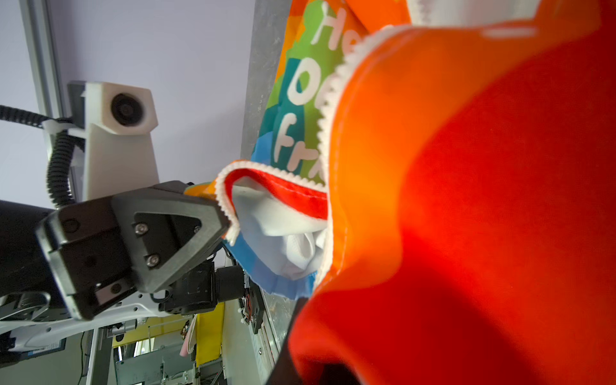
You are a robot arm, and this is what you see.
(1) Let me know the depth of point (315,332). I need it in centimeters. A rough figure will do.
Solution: 6cm.
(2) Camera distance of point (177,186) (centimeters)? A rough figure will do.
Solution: 16cm.
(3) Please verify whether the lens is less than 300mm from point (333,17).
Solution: Yep.
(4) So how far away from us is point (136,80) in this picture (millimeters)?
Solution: 509mm.
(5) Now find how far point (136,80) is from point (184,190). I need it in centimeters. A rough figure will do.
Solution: 54cm.
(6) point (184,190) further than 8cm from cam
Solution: Yep.
